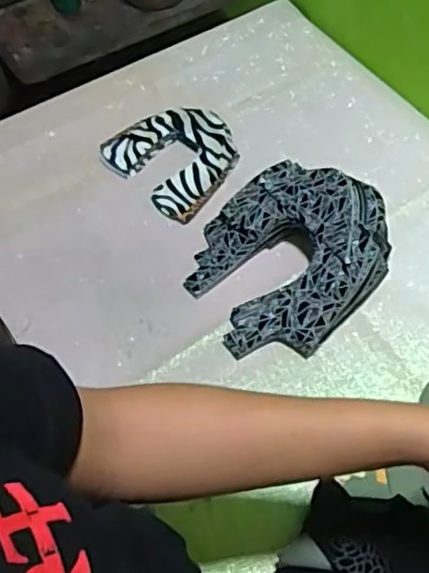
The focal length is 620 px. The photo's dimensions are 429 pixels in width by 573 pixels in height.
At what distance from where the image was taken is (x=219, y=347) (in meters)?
0.657

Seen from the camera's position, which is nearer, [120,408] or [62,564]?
[62,564]

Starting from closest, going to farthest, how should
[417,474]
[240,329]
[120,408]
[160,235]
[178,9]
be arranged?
[120,408], [417,474], [240,329], [160,235], [178,9]

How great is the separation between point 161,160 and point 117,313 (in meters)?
0.219

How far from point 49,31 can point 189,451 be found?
2.603 ft

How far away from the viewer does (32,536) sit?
9.04 inches

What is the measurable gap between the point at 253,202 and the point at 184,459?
0.377 meters

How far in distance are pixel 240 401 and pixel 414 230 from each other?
0.430 metres

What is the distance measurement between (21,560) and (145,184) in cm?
59.5

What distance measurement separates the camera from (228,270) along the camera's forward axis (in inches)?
27.49

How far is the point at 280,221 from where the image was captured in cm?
68.1

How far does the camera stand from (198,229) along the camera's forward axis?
737 millimetres

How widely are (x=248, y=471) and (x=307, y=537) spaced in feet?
0.621

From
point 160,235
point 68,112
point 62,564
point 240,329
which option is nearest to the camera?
point 62,564

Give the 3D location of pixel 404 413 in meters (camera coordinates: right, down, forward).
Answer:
(0.117, 0.077, 0.376)

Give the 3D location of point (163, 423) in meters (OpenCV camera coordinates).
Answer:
(-0.030, 0.082, 0.383)

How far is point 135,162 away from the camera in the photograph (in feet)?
2.593

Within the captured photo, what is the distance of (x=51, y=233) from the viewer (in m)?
0.752

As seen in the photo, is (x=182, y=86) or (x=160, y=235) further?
(x=182, y=86)

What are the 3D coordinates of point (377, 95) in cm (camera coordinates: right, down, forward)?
(23.5, -27.5, 85.3)

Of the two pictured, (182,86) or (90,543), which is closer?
(90,543)

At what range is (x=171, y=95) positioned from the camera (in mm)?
864

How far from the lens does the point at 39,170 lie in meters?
0.793
